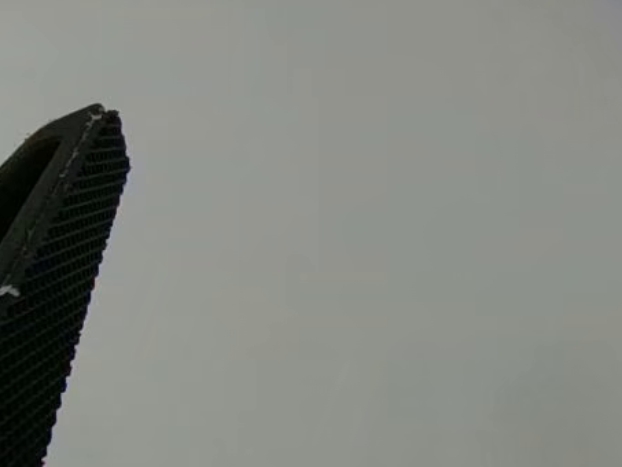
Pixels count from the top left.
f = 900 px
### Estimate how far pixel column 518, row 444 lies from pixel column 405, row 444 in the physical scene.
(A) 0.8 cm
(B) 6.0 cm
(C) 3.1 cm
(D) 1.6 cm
C

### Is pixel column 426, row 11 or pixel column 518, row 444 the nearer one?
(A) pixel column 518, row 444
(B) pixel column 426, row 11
A

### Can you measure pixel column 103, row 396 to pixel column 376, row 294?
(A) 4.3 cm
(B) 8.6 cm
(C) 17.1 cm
B

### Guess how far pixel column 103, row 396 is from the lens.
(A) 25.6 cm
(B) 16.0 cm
A

